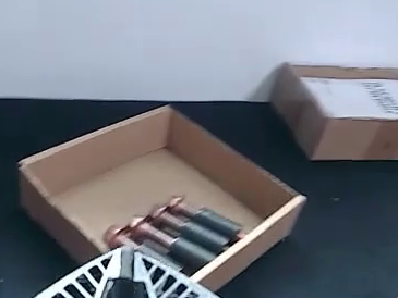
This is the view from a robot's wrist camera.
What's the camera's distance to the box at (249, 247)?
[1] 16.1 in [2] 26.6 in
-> 1
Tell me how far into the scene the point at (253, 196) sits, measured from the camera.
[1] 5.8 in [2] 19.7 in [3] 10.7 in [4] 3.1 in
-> 2
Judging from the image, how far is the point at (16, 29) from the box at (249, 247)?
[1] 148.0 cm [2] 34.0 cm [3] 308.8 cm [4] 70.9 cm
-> 2
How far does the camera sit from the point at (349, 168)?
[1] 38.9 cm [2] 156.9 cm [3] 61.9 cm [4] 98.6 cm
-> 3
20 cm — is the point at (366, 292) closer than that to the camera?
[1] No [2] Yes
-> 1
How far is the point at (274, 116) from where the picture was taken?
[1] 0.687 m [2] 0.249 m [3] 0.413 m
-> 1
